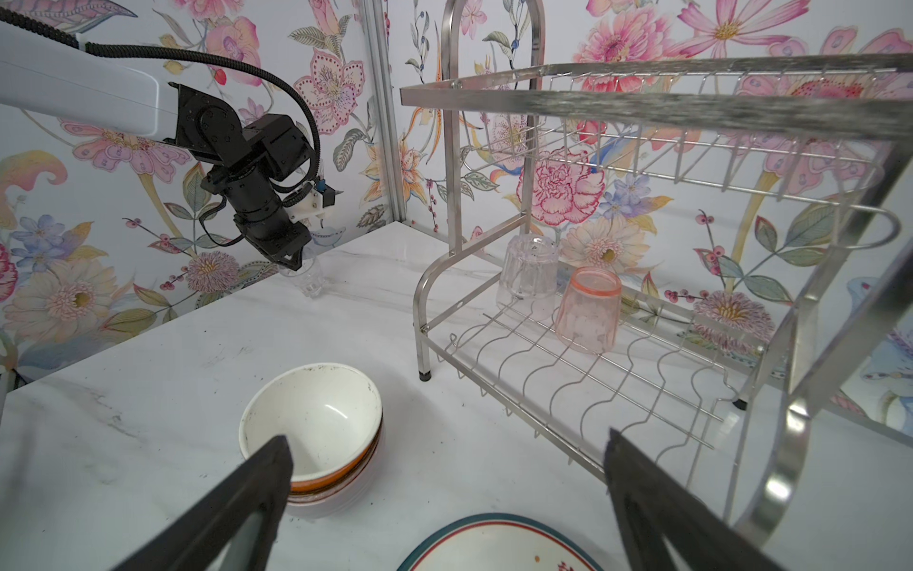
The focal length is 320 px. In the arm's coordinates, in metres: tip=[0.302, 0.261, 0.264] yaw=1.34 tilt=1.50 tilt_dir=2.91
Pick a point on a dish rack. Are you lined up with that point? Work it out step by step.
Dish rack: pixel (664, 387)
Spot straight below the gripper: below the picture
Error right in the picture ≈ 0.276 m
Error up in the picture ≈ 0.219 m
Picture right, in the arm's axes = (cos(yaw), sin(yaw)) = (cos(1.34), sin(1.34)) = (0.229, 0.973)
Picture up, in the arm's axes = (-sin(yaw), cos(yaw)) = (-0.973, 0.229)
Move = error right · picture right + error up · picture up = 0.276 · (0.229, 0.973) + 0.219 · (-0.973, 0.229) = (-0.150, 0.319) m
New position = tip + move = (0.302, 0.261) + (-0.150, 0.319) = (0.152, 0.580) m
Length of the move = √((-0.150)² + 0.319²) = 0.353 m
Lined up (within 0.02 m)? 0.353 ≥ 0.02, so no
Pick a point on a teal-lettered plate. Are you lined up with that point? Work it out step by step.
Teal-lettered plate: pixel (490, 542)
Spot straight below the gripper: below the picture
Error right in the picture ≈ 0.031 m
Error up in the picture ≈ 0.064 m
Picture right, in the arm's axes = (cos(yaw), sin(yaw)) = (cos(1.34), sin(1.34)) = (0.229, 0.973)
Picture up, in the arm's axes = (-sin(yaw), cos(yaw)) = (-0.973, 0.229)
Move = error right · picture right + error up · picture up = 0.031 · (0.229, 0.973) + 0.064 · (-0.973, 0.229) = (-0.055, 0.045) m
New position = tip + move = (0.302, 0.261) + (-0.055, 0.045) = (0.247, 0.306) m
Length of the move = √((-0.055)² + 0.045²) = 0.071 m
Lined up (within 0.02 m)? 0.071 ≥ 0.02, so no
